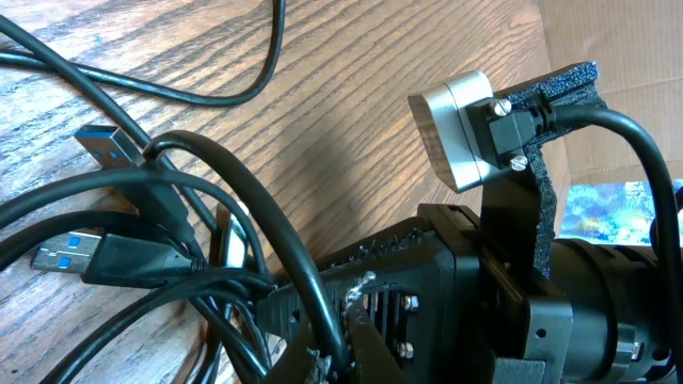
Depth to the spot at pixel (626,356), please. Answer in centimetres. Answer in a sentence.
Looking through the camera, the spot at pixel (626,356) is about 12.4 centimetres away.
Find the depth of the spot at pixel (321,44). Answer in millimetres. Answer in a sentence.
Relative to the camera, the spot at pixel (321,44) sits at a depth of 206 millimetres.
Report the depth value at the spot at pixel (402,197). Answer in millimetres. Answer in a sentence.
The distance between the lens and the spot at pixel (402,197) is 262 millimetres.
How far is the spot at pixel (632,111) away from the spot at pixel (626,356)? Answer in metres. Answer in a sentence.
The distance of the spot at pixel (632,111) from the spot at pixel (626,356) is about 0.782 metres.
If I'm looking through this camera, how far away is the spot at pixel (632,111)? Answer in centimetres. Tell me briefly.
The depth of the spot at pixel (632,111) is 69.5 centimetres.
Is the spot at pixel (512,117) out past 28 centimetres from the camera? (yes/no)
no
